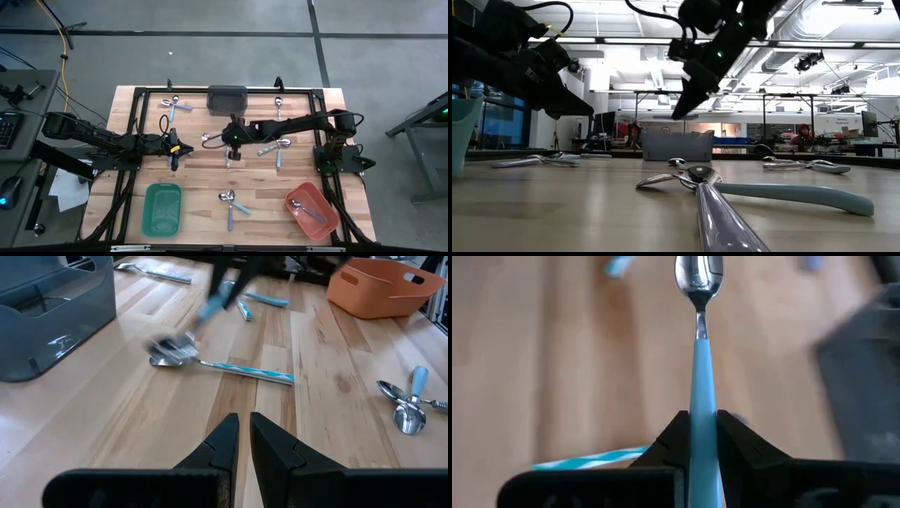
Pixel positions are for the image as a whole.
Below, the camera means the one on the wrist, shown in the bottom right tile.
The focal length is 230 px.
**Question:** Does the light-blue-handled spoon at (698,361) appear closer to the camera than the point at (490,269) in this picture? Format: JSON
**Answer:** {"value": true}

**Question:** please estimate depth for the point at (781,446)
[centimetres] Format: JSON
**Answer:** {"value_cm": 21.7}

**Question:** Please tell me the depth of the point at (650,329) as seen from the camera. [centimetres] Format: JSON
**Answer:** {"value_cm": 22.2}

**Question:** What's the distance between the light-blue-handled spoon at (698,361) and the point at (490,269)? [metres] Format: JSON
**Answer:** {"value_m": 0.223}

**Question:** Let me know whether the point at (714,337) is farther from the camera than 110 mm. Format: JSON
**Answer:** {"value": true}

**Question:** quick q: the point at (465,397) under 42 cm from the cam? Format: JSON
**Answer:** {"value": true}

